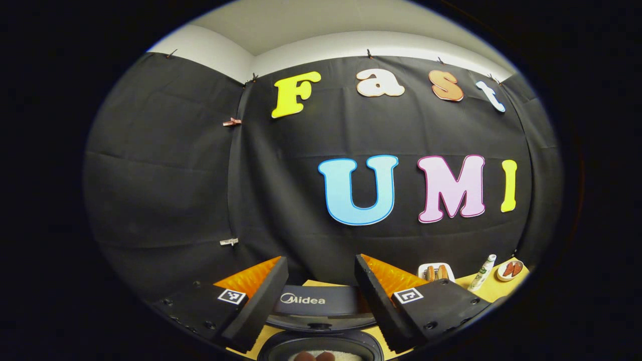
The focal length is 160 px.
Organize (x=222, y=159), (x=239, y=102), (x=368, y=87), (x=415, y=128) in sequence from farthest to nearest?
(x=239, y=102), (x=222, y=159), (x=368, y=87), (x=415, y=128)

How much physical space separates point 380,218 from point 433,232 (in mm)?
257

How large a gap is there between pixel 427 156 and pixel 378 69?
586 millimetres

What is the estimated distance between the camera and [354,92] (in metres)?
0.652

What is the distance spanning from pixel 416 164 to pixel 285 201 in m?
0.598

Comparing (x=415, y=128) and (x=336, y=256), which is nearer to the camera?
(x=415, y=128)

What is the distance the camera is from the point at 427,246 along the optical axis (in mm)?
528

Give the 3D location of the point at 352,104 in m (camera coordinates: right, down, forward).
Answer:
(0.145, -0.416, 0.652)

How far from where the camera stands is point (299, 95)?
736mm

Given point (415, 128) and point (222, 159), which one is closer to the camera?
point (415, 128)

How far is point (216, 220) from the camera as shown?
67.6cm

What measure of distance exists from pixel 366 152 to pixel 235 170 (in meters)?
0.686

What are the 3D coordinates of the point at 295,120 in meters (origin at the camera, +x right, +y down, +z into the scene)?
(-0.131, -0.352, 0.729)

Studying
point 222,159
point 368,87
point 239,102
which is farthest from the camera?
point 239,102

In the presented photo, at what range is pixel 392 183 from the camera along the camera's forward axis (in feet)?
1.952

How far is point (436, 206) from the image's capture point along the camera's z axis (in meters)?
0.527

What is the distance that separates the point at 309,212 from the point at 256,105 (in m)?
0.776

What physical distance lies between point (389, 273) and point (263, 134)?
2.820ft

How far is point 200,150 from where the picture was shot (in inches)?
24.22

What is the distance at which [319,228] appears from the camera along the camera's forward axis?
67.2 cm

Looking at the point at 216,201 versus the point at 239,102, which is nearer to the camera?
the point at 216,201

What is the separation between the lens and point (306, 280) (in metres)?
0.687

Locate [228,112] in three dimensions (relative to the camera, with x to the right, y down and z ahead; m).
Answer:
(-0.566, -0.488, 0.771)
